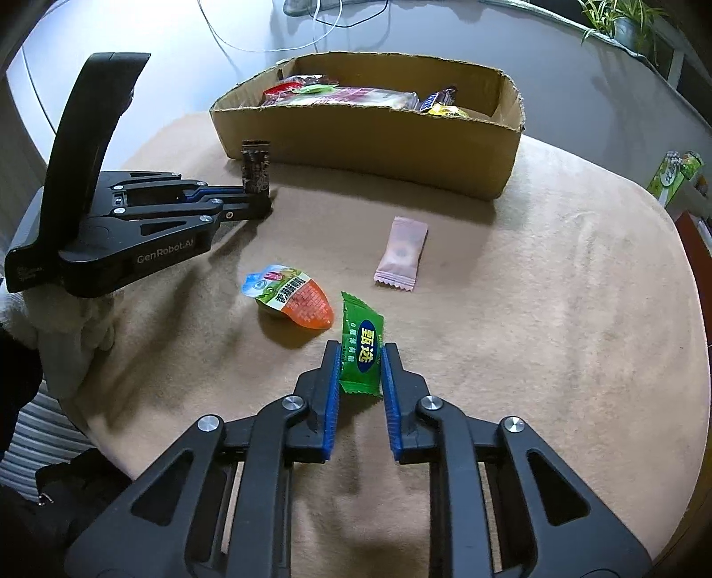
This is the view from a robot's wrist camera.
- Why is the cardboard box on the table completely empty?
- It isn't empty; there are several wrapped items inside it.
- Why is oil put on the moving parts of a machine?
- Oil reduces friction, so the parts move smoothly and wear down more slowly.
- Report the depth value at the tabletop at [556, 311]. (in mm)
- 131 millimetres
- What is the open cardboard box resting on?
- The open cardboard box is resting on the table.
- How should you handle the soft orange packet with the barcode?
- Grip it gently without squashing it.
